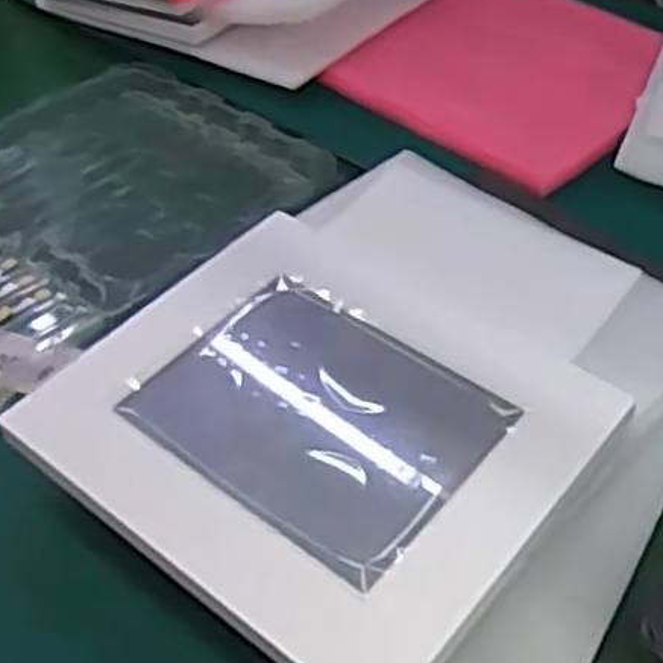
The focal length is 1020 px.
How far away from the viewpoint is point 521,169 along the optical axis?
2.902ft

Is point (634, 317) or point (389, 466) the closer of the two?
point (389, 466)

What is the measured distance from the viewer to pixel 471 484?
1.928ft

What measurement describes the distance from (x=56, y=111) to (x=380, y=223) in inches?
16.15

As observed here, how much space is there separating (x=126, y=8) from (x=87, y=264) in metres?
0.37

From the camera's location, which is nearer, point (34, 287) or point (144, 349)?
point (144, 349)

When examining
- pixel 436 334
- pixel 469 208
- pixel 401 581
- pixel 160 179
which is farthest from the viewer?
pixel 160 179

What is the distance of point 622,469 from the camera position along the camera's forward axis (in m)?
0.63

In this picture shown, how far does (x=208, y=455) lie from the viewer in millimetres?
615

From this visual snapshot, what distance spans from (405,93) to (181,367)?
1.400ft

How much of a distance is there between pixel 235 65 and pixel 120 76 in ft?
0.39

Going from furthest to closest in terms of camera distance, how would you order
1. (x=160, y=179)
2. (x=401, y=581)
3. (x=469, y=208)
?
1. (x=160, y=179)
2. (x=469, y=208)
3. (x=401, y=581)

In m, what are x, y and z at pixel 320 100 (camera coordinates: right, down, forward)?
(-0.010, -0.223, 0.979)

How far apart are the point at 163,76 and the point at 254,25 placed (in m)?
0.10

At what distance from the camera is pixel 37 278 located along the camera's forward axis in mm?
823

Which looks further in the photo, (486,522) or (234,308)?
(234,308)

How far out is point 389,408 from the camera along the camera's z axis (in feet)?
2.09

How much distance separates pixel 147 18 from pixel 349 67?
225 mm

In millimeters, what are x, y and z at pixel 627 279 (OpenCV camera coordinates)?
(208, -36, 711)

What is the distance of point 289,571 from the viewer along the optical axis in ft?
1.83

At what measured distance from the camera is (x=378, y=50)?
39.14 inches

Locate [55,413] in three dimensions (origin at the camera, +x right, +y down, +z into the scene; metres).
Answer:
(-0.167, 0.049, 0.641)

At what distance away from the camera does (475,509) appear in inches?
22.70
